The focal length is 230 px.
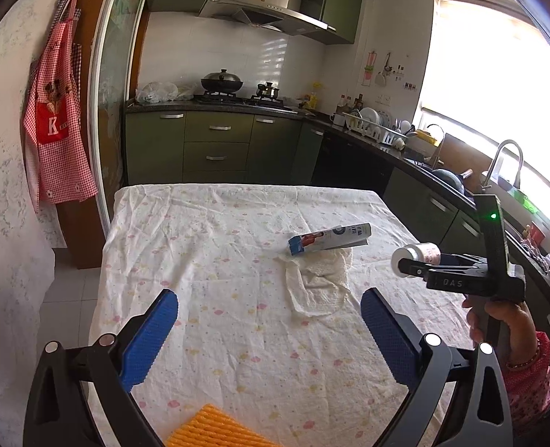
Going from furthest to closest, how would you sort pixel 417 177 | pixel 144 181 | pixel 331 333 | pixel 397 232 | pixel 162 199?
pixel 144 181, pixel 417 177, pixel 397 232, pixel 162 199, pixel 331 333

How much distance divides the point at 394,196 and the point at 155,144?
1.432 m

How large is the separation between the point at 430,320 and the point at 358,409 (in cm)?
19.6

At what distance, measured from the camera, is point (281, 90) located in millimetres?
1877

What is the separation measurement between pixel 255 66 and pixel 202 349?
2.111 meters

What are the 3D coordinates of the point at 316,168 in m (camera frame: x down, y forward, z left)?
(-0.389, 1.541, -0.293)

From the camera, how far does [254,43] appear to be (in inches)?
59.65

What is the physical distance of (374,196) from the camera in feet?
1.869

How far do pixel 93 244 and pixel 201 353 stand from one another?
41.18 inches

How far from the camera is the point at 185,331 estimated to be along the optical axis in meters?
0.197

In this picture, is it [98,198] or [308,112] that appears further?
[308,112]

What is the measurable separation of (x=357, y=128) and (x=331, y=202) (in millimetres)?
1237

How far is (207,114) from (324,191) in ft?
3.775

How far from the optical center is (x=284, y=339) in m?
0.217

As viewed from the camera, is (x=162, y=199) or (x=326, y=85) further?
(x=326, y=85)

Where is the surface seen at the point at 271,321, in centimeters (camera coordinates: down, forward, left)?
(10.7, 23.3, 0.3)

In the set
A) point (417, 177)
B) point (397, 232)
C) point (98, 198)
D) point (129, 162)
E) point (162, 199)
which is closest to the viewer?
point (162, 199)

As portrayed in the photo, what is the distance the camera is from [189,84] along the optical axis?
59.53 inches

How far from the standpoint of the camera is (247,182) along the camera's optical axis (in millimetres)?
1701

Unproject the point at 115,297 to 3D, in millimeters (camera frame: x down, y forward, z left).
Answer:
(83, 201, 181)

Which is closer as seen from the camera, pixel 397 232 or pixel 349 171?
pixel 397 232

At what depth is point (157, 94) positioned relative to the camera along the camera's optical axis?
4.122ft

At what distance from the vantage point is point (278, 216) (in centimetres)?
42.1
